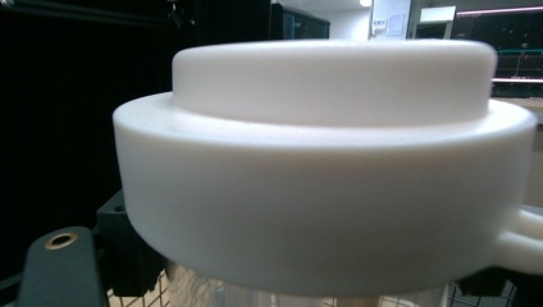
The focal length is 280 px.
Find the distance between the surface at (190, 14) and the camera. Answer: 119 centimetres.
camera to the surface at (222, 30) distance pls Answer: 125 centimetres.
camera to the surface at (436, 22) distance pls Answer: 399 centimetres.
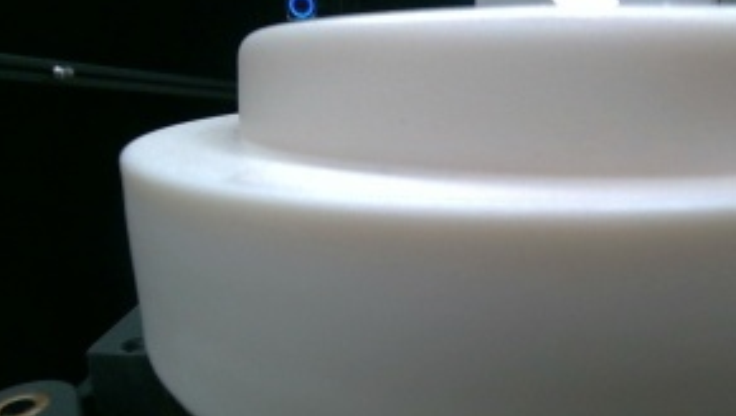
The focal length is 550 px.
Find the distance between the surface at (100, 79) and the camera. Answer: 99 centimetres.
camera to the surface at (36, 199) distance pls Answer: 95 centimetres.
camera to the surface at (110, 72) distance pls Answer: 100 centimetres.
